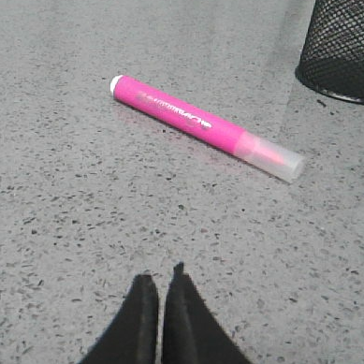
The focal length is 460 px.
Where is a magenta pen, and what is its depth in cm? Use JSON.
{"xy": [203, 126], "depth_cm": 26.1}
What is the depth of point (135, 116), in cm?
28.6
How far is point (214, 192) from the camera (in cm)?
22.8
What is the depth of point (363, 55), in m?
0.319
